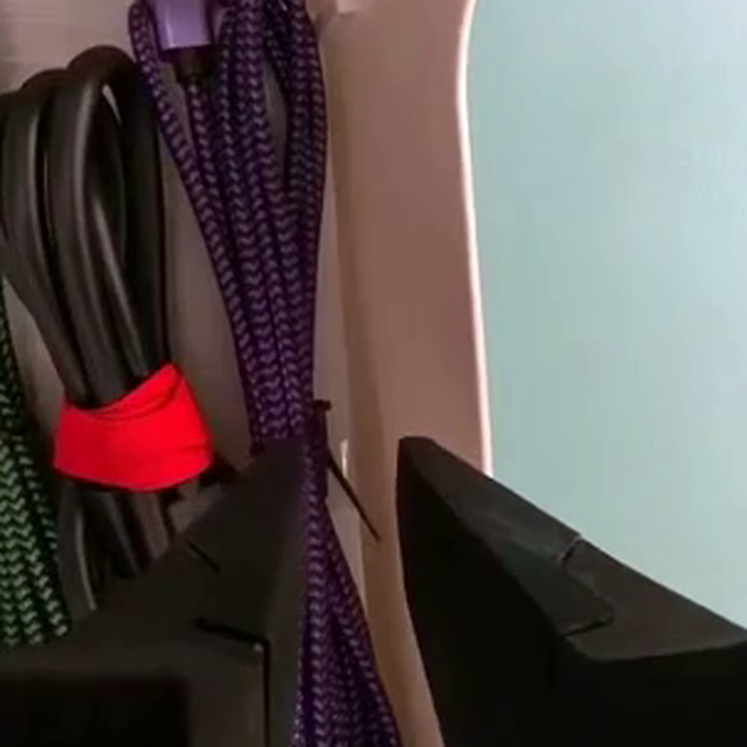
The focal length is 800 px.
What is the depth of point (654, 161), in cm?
17.5
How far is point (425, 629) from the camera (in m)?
0.09
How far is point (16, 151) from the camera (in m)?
0.13
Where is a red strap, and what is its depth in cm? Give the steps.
Location: (122, 440)
Endpoints: (58, 469), (200, 413)
Size in pixels = sqrt((200 - 58)^2 + (469 - 413)^2) = 153 px
Actual size ≈ 2.6 cm
Depth = focal length * actual size / size in pixels = 800 * 2.6 / 153 = 13.6 cm
